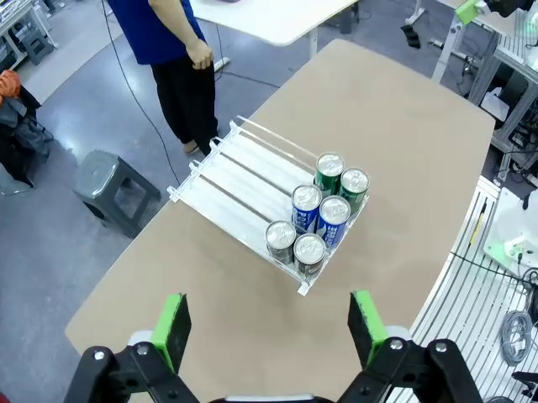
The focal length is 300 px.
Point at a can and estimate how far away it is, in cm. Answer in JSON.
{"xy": [307, 197], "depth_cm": 50.7}
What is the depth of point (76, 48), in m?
2.700
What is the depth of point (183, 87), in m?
1.164
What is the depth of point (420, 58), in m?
2.065
